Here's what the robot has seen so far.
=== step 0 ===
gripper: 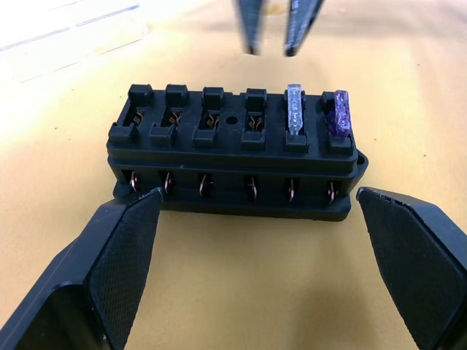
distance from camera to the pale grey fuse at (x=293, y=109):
0.105 metres.
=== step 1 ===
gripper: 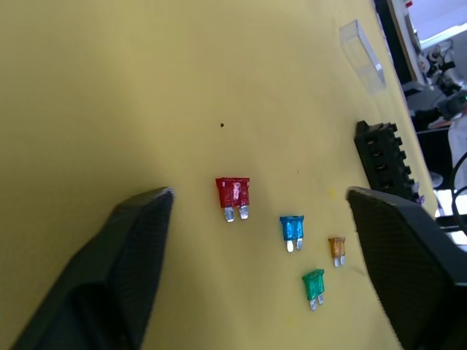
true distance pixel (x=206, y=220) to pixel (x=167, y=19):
0.095 metres.
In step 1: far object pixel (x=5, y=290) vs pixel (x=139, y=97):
Pixel (x=139, y=97).
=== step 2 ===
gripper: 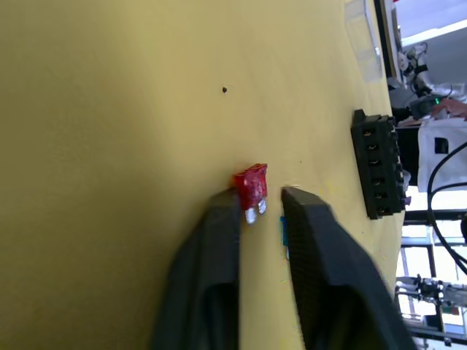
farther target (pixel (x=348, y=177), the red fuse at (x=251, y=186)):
Pixel (x=348, y=177).
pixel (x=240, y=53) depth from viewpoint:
0.118 metres.
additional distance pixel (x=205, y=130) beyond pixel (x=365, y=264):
0.030 metres.
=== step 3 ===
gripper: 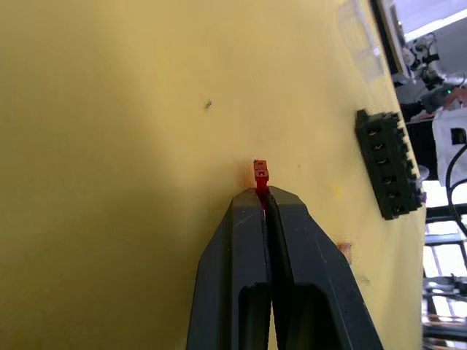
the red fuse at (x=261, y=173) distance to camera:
0.105 metres.
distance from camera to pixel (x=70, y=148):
0.067 metres.
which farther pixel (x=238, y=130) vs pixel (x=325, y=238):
Pixel (x=238, y=130).
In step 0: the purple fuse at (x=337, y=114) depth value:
0.104 metres.
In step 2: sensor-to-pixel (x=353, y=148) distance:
0.262 metres.
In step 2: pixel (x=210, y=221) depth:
0.075 metres.
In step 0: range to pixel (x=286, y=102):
0.110 metres.
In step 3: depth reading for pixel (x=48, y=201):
0.062 metres.
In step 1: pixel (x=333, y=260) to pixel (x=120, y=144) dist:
0.155 metres.
